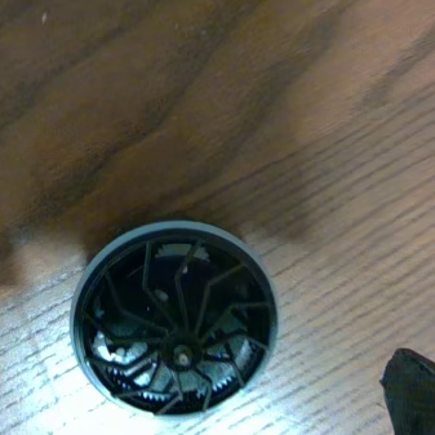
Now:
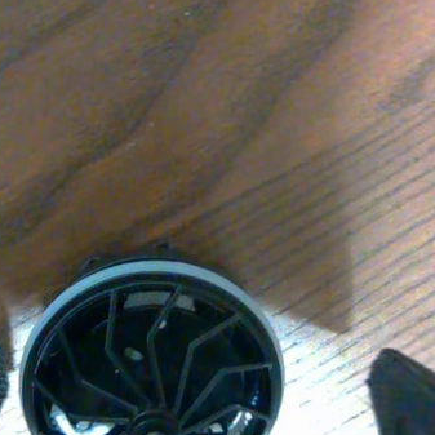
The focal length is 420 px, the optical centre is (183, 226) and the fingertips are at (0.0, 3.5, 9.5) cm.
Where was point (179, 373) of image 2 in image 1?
[199, 305]
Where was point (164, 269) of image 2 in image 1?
[188, 226]
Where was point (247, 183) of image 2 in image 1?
[249, 168]
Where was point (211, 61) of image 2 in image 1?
[222, 69]
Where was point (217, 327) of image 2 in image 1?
[228, 271]
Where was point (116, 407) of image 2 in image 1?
[150, 330]
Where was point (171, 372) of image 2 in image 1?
[192, 305]
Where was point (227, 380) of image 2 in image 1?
[235, 313]
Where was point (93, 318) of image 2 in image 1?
[130, 266]
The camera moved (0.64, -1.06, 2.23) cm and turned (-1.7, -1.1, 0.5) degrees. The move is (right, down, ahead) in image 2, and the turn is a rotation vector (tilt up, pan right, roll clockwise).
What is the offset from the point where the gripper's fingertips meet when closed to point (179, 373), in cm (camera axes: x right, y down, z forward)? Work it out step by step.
Same point in image 1: (199, 305)
Lens distortion: small
With the camera's turn undone = (199, 305) rotated by (1.7, 1.1, -0.5) degrees = (208, 292)
Shift in y = 292 − 373 = -81 px
Pixels from centre = 292 − 226 = 66 px
Depth = (focal length × move down − pixels from centre × move ahead) ÷ shift = (420 × (-1.06) − 66 × 2.23) ÷ (-81) = (-445.2 − 147.18) ÷ (-81) = -592.38 ÷ (-81) = 7.3 cm
Right of the camera = (x − centre x) × depth ÷ focal length = (179 − 183) × 7.3 ÷ 420 = -0.1 cm
Down from the camera = (y − centre y) × depth ÷ focal length = (373 − 226) × 7.3 ÷ 420 = 2.6 cm
From the fingertips = (right, down, depth) − fingertips = (-0.1, 2.6, 7.3) − (0.0, 3.5, 9.5) = (-0.1, -0.9, -2.2) cm
If I closed now, would that point be between the fingertips? maybe
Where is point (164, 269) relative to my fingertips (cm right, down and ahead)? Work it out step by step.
Same point in image 1: (188, 226)
Lens distortion: small
With the camera's turn undone = (188, 226) rotated by (1.7, 1.1, -0.5) degrees = (196, 213)
Shift in y = 213 − 269 = -56 px
Pixels from centre = 213 − 226 = -13 px
Depth = (focal length × move down − pixels from centre × move ahead) ÷ shift = (420 × (-1.06) − (-13) × 2.23) ÷ (-56) = (-445.2 − (-28.99)) ÷ (-56) = -416.21 ÷ (-56) = 7.4 cm
Right of the camera = (x − centre x) × depth ÷ focal length = (164 − 183) × 7.4 ÷ 420 = -0.3 cm
Down from the camera = (y − centre y) × depth ÷ focal length = (269 − 226) × 7.4 ÷ 420 = 0.8 cm
From the fingertips = (right, down, depth) − fingertips = (-0.3, 0.8, 7.4) − (0.0, 3.5, 9.5) = (-0.3, -2.7, -2.1) cm
If I closed now, would that point be between the fingertips? no
